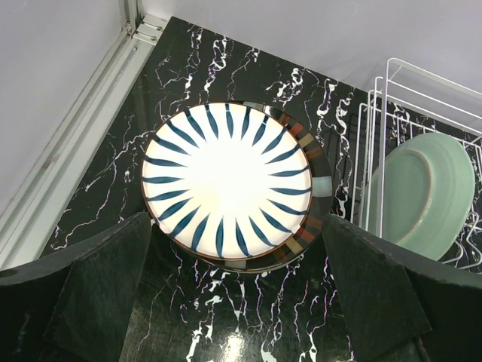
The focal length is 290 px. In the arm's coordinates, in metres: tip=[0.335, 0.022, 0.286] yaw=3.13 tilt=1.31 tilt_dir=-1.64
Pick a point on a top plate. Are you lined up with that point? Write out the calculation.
Top plate: at (227, 177)
Where the gripper would land if lowered vertically: (192, 282)
Gap right in the picture ≈ 0.024 m
Gap up in the picture ≈ 0.111 m
Picture right, in the arm's axes = (cos(yaw), sin(yaw)) = (cos(3.13), sin(3.13)) = (-1.000, 0.012)
Picture up, in the arm's axes = (-sin(yaw), cos(yaw)) = (-0.012, -1.000)
Move = gap right * picture right + gap up * picture up = 0.024 * (-1.000, 0.012) + 0.111 * (-0.012, -1.000) = (-0.025, -0.111) m
Goal = tip + move = (0.335, 0.022) + (-0.025, -0.111) = (0.310, -0.089) m
Length of the move = sqrt((-0.025)^2 + (-0.111)^2) = 0.114 m
Lined up (within 0.02 m)? 0.114 >= 0.02, so no
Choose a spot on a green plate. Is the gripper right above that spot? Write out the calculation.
Green plate: at (429, 170)
Where the gripper would land if lowered vertically: (192, 282)
Gap right in the picture ≈ 0.247 m
Gap up in the picture ≈ 0.113 m
Picture right, in the arm's axes = (cos(yaw), sin(yaw)) = (cos(3.13), sin(3.13)) = (-1.000, 0.012)
Picture up, in the arm's axes = (-sin(yaw), cos(yaw)) = (-0.012, -1.000)
Move = gap right * picture right + gap up * picture up = 0.247 * (-1.000, 0.012) + 0.113 * (-0.012, -1.000) = (-0.248, -0.110) m
Goal = tip + move = (0.335, 0.022) + (-0.248, -0.110) = (0.087, -0.088) m
Length of the move = sqrt((-0.248)^2 + (-0.110)^2) = 0.271 m
Lined up (within 0.02 m)? 0.271 >= 0.02, so no
